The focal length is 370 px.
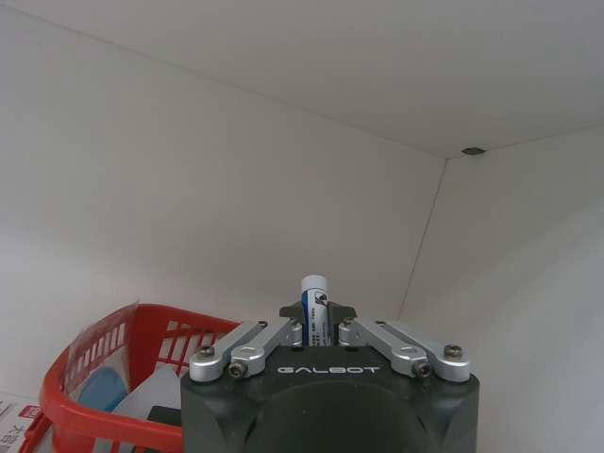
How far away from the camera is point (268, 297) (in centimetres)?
37.7

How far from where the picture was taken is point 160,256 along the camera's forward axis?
0.36 meters

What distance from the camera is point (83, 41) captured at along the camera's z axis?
1.076ft

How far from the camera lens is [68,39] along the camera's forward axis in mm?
325

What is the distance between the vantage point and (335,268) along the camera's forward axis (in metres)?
0.38

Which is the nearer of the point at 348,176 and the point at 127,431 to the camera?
the point at 127,431

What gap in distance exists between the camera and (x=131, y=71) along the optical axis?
1.114ft

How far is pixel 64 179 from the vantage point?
34.0 cm

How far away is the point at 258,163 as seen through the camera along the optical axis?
1.202ft

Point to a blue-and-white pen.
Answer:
(314, 307)

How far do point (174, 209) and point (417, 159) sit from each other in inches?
10.01

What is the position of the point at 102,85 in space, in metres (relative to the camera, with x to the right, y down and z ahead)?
(-0.181, -0.133, 0.338)

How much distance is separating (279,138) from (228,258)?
0.13 m

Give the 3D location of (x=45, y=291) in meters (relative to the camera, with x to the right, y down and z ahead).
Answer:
(-0.240, 0.059, 0.348)

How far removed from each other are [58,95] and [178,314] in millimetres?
229

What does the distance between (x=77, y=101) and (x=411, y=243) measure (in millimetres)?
356

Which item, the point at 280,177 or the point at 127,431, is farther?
the point at 280,177

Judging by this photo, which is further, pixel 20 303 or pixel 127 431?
pixel 20 303
